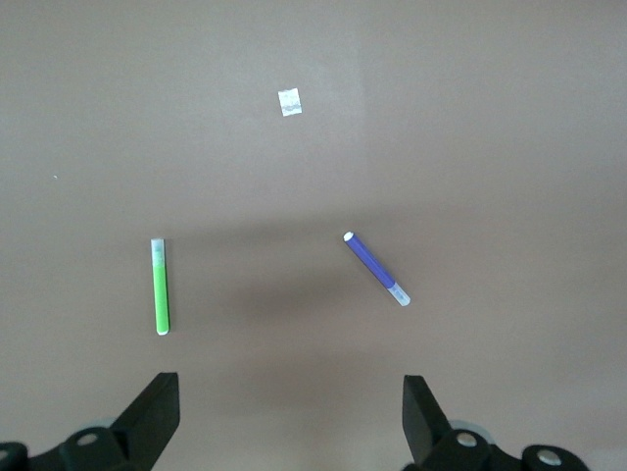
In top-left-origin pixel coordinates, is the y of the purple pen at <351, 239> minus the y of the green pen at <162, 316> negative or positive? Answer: Negative.
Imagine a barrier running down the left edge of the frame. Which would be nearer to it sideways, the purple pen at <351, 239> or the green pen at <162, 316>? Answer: The green pen.
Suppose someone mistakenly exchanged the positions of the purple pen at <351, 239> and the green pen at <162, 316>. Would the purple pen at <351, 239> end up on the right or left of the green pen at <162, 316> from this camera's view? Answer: Left.
